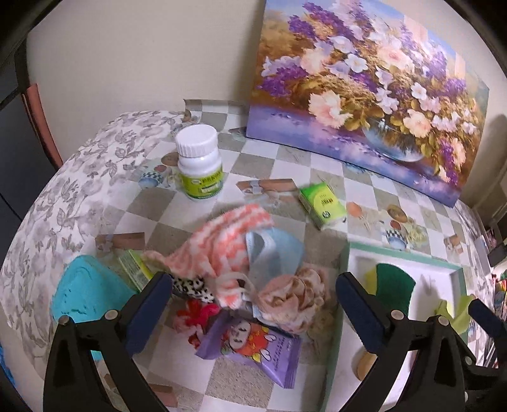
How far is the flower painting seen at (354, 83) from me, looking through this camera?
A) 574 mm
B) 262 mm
B) 262 mm

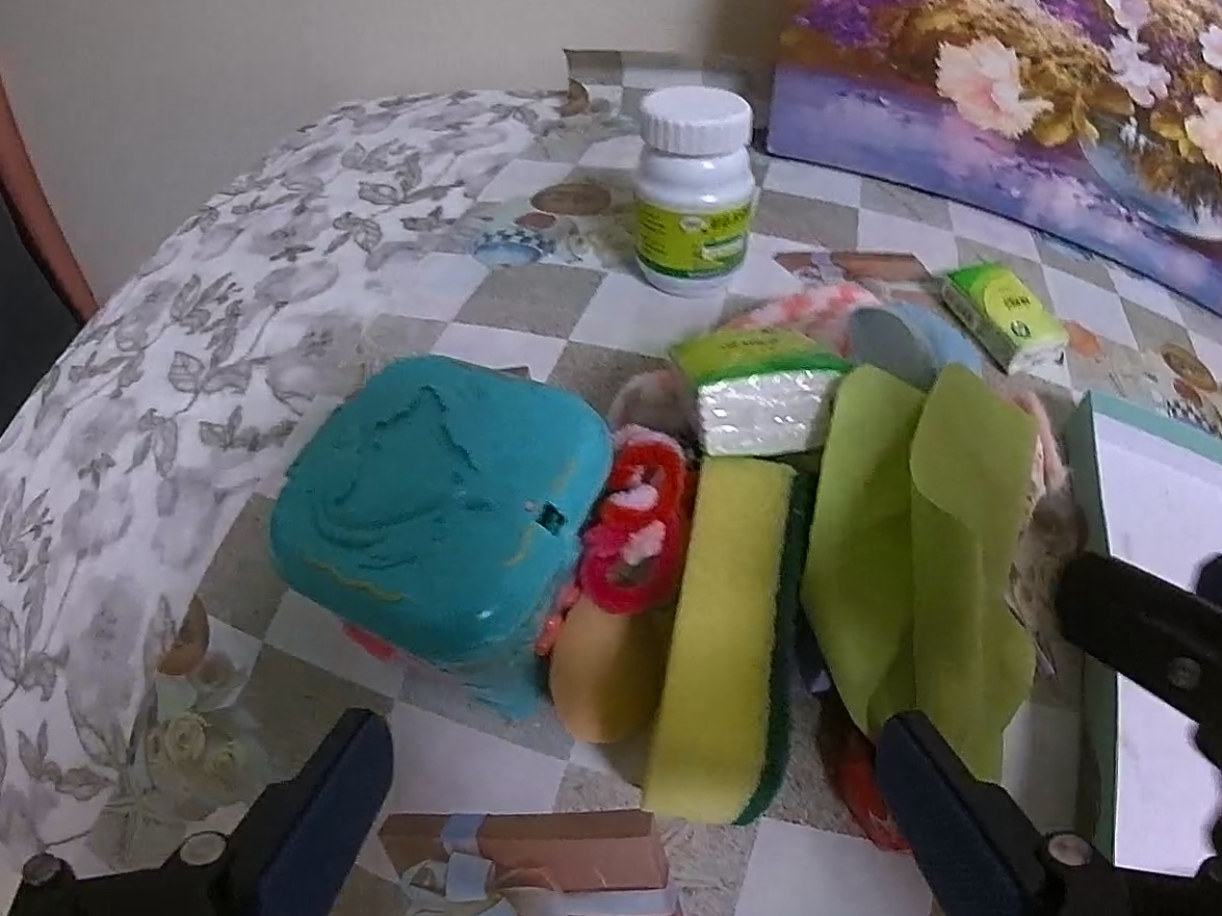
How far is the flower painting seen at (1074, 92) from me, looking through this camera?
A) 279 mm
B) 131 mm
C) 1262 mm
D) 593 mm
A) 279 mm

